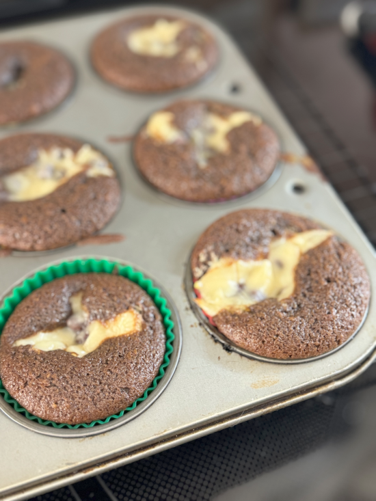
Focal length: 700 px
Measure how far the cream cheese filling @ (256, 275) and the chocolate cupcake @ (279, 284) are from each other. Measure in meters. Answer: 0.010 m
how far is pixel (295, 305) from pixel (218, 229) in real life
Measure in meters. Answer: 0.044 m
0.5 m — is the chocolate cupcake @ (279, 284) closer than that to the camera? True or false? Answer: true
Estimate how far from the lens the cream cheese filling @ (256, 275) is. Measure in meters. Answer: 0.269 m
Pixel (218, 229) is how far from the camera, in meters? Answer: 0.280 m
Kindly provide the distance between pixel (49, 268) and pixel (170, 197). Measure in meters. Answer: 0.060 m
From the camera, how far is pixel (49, 268), in meters? Answer: 0.274 m
